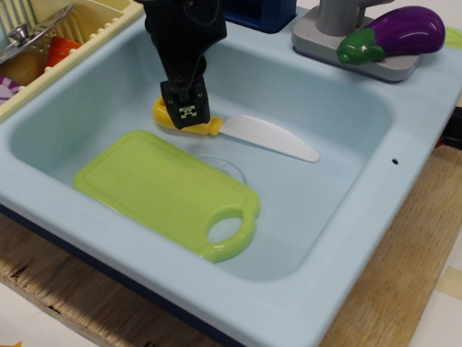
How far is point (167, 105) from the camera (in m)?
0.372
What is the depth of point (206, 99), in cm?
37.2
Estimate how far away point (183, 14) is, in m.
0.342
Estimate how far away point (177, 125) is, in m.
0.399
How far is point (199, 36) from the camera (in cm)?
36.0
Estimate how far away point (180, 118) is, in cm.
39.9
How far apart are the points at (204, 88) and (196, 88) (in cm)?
0.5
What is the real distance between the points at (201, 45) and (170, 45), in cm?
2.1
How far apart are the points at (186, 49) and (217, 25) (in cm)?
2.5
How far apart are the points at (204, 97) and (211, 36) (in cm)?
3.9
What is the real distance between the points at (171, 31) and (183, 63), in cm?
2.1
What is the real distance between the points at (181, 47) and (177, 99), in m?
0.033
